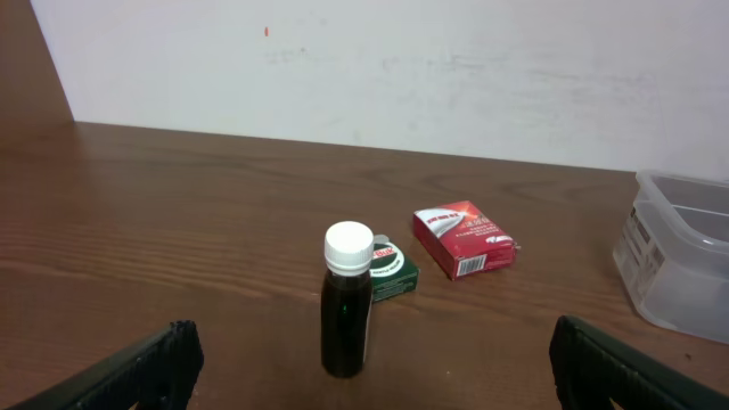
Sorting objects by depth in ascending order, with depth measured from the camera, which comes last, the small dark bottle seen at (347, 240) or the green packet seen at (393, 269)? The green packet
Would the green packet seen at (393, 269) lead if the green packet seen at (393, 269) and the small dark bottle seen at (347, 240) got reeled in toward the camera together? No
